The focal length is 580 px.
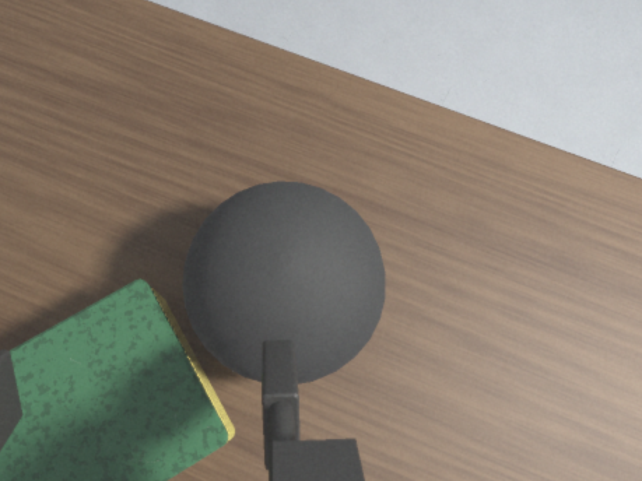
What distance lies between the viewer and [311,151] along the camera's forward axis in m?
0.242

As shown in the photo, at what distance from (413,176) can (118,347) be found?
0.440ft

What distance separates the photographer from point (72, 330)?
0.591 feet

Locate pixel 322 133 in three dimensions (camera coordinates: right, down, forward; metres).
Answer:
(0.000, -0.045, 0.245)

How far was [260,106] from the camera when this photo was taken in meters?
0.246

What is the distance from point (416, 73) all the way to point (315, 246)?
107.8 cm

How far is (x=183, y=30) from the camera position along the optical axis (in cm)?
25.3

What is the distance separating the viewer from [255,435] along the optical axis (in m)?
0.211

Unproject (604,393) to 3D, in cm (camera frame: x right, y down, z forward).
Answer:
(10.4, 5.6, 22.5)

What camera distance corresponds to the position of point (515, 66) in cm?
119.0

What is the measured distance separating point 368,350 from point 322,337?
0.062 m

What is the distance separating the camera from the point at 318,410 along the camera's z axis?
0.706 feet

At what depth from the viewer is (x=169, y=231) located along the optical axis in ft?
0.749
